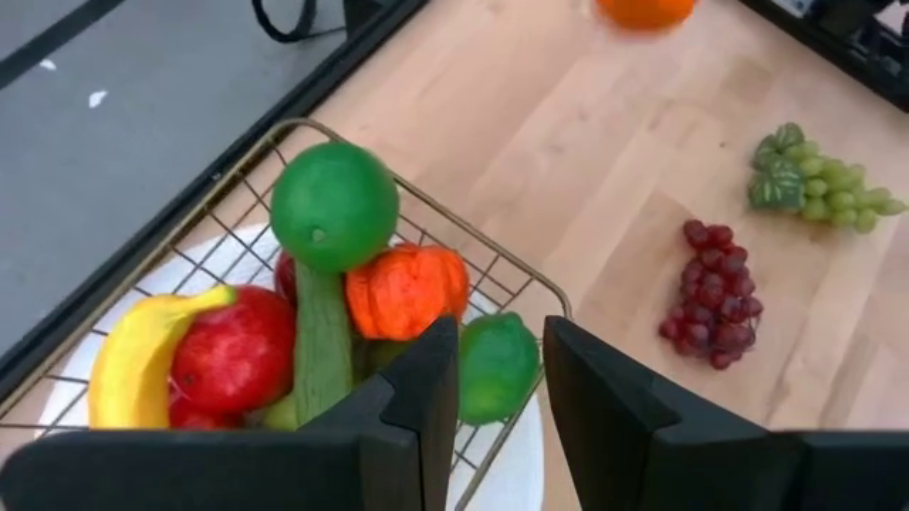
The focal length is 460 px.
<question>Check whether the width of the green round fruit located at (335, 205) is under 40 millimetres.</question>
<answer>No</answer>
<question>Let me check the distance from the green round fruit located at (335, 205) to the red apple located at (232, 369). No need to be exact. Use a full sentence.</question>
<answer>In the real scene, the green round fruit located at (335, 205) and the red apple located at (232, 369) are separated by 119 millimetres, point to point.</answer>
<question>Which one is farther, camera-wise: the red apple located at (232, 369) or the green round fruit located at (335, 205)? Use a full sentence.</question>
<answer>Of the red apple located at (232, 369) and the green round fruit located at (335, 205), the one with the larger depth is the red apple.</answer>
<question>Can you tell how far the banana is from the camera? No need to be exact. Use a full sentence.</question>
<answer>In this image, the depth of the banana is roughly 239 millimetres.</answer>
